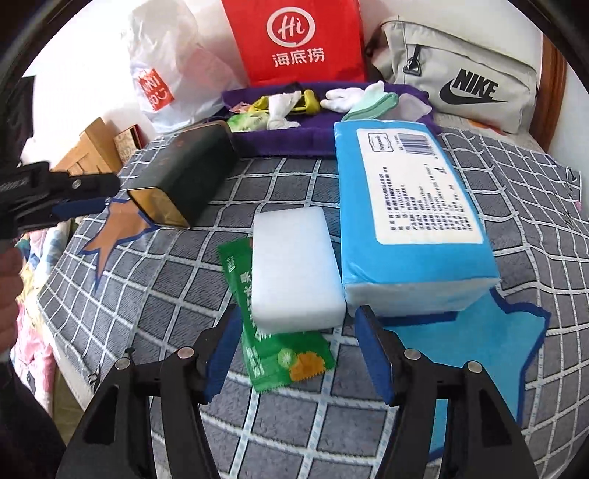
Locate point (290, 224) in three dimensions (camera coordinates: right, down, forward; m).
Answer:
(-0.006, -0.017, 0.148)

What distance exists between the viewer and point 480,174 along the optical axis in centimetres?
18.9

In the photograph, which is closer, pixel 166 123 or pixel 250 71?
pixel 250 71

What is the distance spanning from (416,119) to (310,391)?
290 mm

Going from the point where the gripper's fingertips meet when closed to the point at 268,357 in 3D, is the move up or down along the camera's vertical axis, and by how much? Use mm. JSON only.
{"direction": "down", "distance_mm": 30}

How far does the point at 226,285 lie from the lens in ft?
0.563

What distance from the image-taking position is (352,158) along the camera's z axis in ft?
0.467

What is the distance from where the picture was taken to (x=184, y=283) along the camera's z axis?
0.179 m

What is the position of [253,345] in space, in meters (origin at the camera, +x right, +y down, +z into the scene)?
(-0.030, 0.061, 0.136)

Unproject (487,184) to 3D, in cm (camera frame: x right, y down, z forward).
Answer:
(20.9, -7.3, 17.8)

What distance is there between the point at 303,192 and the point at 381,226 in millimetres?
119

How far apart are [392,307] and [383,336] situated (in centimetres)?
3.9

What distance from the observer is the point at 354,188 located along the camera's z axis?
126mm

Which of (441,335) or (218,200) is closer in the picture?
(441,335)

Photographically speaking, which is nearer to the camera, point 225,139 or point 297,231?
point 297,231

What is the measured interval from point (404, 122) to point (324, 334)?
18.4cm

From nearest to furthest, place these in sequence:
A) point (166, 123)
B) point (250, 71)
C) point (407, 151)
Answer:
point (407, 151) < point (250, 71) < point (166, 123)

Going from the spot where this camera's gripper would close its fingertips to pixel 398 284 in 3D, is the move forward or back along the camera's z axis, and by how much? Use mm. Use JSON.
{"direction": "back", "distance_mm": 35}

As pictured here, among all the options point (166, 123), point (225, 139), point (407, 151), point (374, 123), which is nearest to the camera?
point (407, 151)

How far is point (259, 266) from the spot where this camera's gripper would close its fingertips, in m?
0.036

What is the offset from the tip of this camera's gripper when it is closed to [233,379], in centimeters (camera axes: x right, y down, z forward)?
(-4.5, 4.9, 0.0)

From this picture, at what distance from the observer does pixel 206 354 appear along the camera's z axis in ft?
0.238

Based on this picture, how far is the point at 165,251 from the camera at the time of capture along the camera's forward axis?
0.669 ft

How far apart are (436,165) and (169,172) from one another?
0.220 meters

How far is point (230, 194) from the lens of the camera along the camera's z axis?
0.236m

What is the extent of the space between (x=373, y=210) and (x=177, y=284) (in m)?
0.168

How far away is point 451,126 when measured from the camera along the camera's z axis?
25.8 cm
